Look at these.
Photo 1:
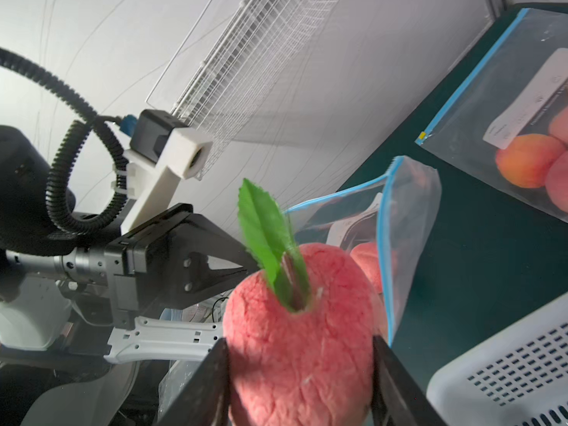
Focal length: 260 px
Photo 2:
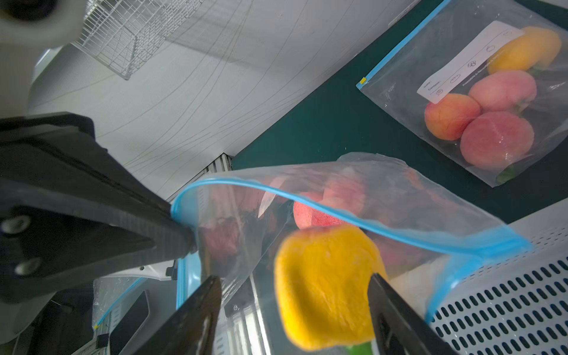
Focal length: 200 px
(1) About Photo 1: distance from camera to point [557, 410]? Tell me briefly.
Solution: Somewhere near 10.0in.
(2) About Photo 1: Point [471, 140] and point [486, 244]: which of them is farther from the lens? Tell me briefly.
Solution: Point [471, 140].
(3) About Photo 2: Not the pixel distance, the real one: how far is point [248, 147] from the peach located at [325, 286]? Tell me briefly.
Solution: They're about 20.7in apart.
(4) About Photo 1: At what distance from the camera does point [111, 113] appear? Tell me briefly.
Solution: Maybe 20.1in.
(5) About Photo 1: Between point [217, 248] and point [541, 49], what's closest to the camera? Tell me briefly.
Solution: It's point [217, 248].
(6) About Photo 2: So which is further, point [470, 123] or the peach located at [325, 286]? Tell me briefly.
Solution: Point [470, 123] is further.
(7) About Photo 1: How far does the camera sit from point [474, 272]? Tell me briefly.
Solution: That's 14.4in.
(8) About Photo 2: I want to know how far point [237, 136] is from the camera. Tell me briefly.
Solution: 23.5in or so.
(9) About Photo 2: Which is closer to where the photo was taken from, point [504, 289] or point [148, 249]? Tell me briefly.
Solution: Point [148, 249].
